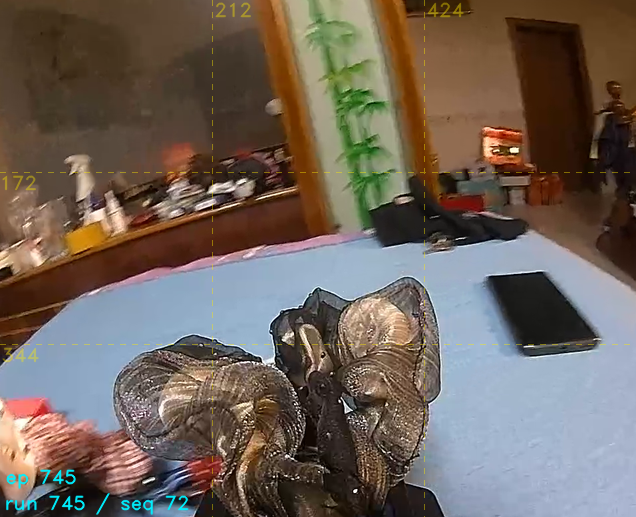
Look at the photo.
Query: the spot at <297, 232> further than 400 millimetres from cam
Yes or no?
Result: yes
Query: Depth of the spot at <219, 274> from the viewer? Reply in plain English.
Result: The range from the camera to the spot at <219, 274> is 673 millimetres.
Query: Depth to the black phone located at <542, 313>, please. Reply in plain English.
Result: The estimated depth of the black phone located at <542, 313> from the camera is 342 millimetres.
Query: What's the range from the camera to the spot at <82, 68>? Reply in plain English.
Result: In this image, the depth of the spot at <82, 68> is roughly 938 millimetres.
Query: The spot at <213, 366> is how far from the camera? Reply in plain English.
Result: The depth at the spot at <213, 366> is 109 millimetres.
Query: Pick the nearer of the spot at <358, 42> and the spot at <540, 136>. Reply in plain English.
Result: For the spot at <358, 42> versus the spot at <540, 136>, closer to the camera is the spot at <358, 42>.
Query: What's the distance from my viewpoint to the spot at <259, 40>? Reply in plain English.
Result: Looking through the camera, the spot at <259, 40> is about 926 millimetres away.
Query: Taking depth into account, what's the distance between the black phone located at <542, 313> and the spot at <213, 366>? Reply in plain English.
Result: In the real scene, the black phone located at <542, 313> and the spot at <213, 366> are separated by 335 millimetres, point to point.
